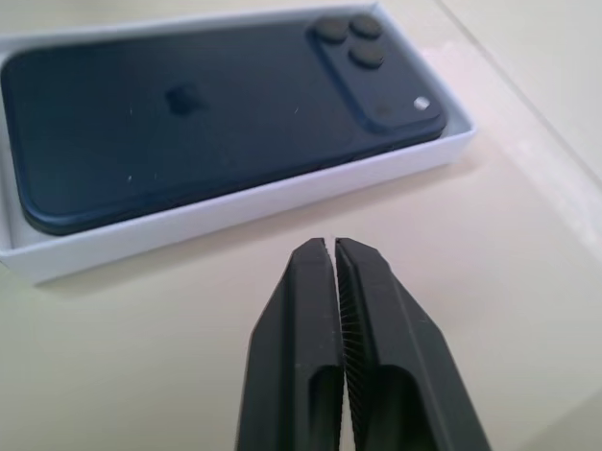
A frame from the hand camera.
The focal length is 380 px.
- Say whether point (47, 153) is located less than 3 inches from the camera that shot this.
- No
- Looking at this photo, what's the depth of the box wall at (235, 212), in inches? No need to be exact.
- Approximately 5 inches
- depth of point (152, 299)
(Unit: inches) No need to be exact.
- Approximately 5 inches
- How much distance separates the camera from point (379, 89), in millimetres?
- Approximately 165 millimetres
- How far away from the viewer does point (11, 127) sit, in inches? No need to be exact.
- Approximately 5 inches
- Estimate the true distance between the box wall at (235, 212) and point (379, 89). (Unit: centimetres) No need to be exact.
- Approximately 9 centimetres
